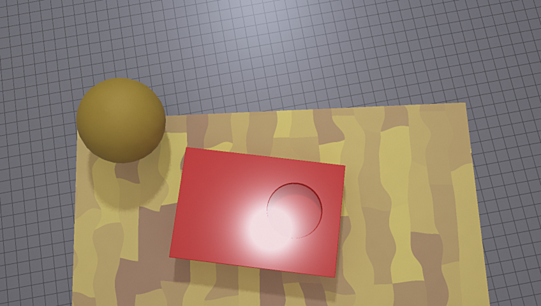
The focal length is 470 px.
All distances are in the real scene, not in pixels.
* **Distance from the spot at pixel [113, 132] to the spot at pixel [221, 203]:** 96mm
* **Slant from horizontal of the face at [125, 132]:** 37 degrees
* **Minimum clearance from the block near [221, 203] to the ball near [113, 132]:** 20mm
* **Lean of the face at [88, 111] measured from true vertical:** 64 degrees
